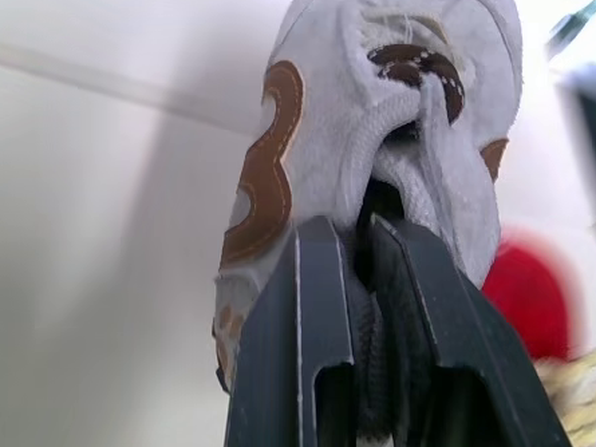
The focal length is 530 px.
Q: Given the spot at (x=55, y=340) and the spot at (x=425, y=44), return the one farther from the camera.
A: spot at (x=55, y=340)
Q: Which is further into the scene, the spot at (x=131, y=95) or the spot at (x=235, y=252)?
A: spot at (x=131, y=95)
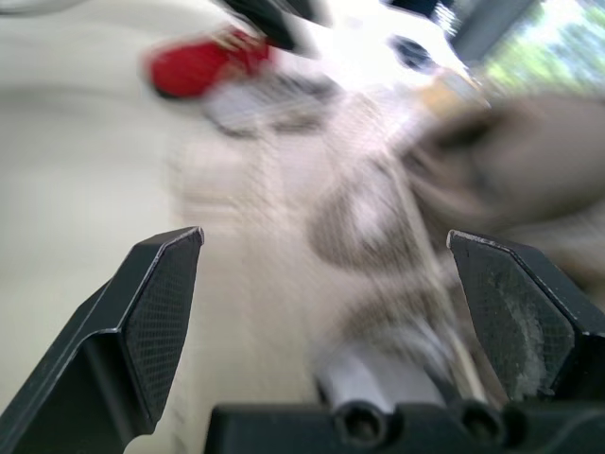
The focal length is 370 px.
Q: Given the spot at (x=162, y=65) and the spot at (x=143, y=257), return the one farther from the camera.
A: spot at (x=162, y=65)
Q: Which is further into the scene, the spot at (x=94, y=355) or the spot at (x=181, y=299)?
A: spot at (x=181, y=299)
